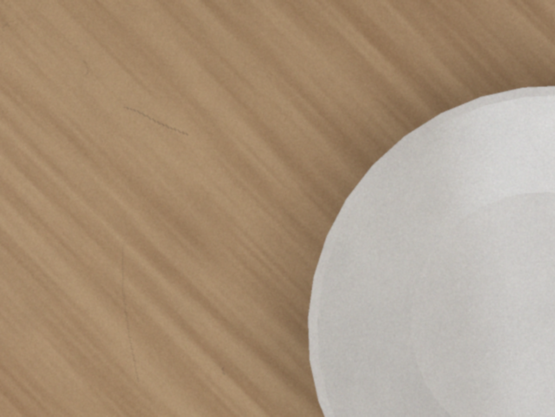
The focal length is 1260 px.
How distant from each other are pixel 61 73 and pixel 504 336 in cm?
17.6

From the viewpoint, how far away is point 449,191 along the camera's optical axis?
42.0cm

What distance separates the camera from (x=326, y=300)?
41.0 cm

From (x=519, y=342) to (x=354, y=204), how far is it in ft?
0.251

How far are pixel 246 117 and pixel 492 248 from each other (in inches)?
3.71

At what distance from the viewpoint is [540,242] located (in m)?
0.425

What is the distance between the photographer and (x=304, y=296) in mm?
434

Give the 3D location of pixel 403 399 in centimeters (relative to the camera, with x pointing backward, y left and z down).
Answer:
(-42.5, -4.2, 6.4)

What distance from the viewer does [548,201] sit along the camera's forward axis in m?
0.424

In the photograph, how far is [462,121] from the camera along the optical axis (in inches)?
15.96

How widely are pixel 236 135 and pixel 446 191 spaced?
7.4cm

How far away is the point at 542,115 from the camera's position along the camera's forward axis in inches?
16.02

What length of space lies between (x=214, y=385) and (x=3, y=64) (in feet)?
0.436

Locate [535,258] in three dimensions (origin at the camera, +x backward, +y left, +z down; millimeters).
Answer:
(-425, -87, 17)

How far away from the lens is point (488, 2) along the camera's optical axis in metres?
0.426

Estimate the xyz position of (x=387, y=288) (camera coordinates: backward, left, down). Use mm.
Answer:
(-423, -37, 27)

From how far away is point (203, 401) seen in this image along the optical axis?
43.7 centimetres

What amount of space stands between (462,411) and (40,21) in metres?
0.197
